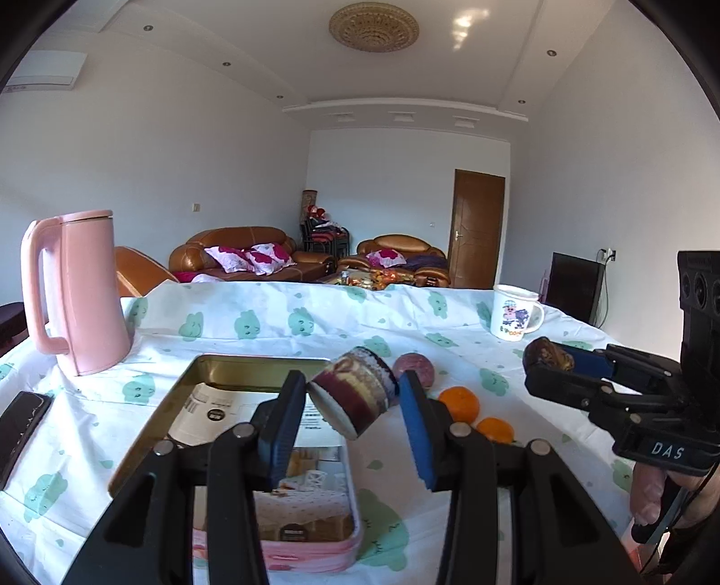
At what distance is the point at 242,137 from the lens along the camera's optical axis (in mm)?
2938

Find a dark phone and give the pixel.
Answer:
[19,428]

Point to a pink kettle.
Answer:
[78,293]

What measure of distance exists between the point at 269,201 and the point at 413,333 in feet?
12.688

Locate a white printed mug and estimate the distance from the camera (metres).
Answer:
[513,313], 0.475 metres

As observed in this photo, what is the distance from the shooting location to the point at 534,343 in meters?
0.140

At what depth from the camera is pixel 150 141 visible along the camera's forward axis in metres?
1.708

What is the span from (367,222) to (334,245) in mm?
784

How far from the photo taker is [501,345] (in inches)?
18.26

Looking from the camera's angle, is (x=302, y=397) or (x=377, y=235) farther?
(x=377, y=235)

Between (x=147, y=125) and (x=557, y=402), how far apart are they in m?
3.006

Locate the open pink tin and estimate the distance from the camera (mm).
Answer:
[252, 365], 269 mm

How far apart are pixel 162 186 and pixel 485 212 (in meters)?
4.513

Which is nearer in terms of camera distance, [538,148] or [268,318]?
[268,318]

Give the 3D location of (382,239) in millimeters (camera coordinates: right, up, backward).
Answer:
(346, 836, -4256)

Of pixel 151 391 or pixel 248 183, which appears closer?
pixel 151 391

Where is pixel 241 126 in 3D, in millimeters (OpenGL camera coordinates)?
(-1496, 2167, -2847)

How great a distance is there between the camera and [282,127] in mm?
3692

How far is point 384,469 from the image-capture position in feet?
0.624

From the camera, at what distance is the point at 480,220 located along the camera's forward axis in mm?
4194

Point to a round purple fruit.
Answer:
(414, 367)

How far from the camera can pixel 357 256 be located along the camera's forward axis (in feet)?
13.009
